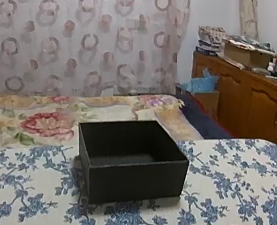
nearer the camera, the spot at [30, 223] or the spot at [207, 129] = spot at [30, 223]
d(the spot at [207, 129], the spot at [30, 223]) (m) = 1.2
the spot at [232, 76] depth (m) = 2.0
the spot at [20, 134]–the spot at [232, 76] distance (m) = 1.6
real distance the spot at [196, 200] to the spot at [20, 28] (m) = 2.0
camera depth of the spot at [196, 200] (m) = 0.3
